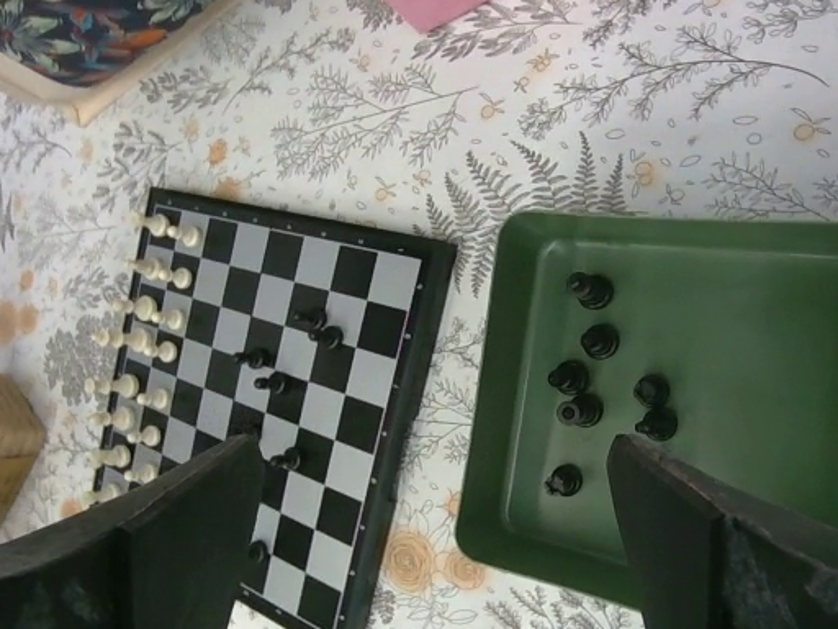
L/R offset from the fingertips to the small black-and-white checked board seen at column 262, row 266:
5 inches to the left
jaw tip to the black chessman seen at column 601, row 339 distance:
9 inches
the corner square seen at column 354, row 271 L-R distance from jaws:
2 inches to the left
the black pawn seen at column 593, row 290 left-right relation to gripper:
right
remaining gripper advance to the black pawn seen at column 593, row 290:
7 inches
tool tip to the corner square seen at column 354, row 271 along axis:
9 inches
